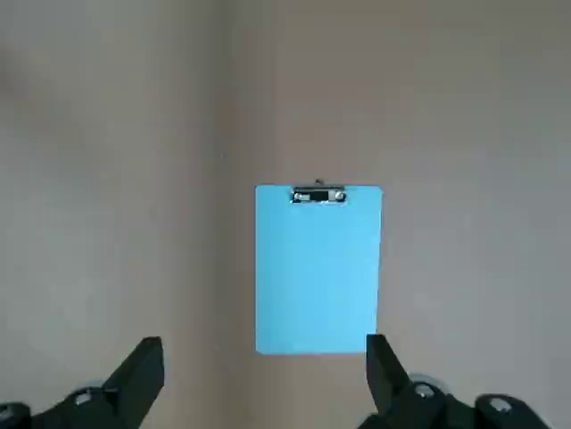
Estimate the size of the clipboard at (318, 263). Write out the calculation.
Real size ≈ 30.9 cm
Endpoints: (318, 183), (318, 353)
Size in pixels = 353 − 183 = 170 px
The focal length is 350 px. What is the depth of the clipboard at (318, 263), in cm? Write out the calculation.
Distance = focal length × real size / size in pixels = 350 × 30.9 / 170 = 63.6 cm
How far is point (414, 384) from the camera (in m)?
0.104
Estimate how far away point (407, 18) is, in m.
0.578
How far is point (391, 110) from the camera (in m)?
0.595
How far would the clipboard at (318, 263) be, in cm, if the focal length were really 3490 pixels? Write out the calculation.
Distance = focal length × real size / size in pixels = 3490 × 30.9 / 170 = 634.4 cm
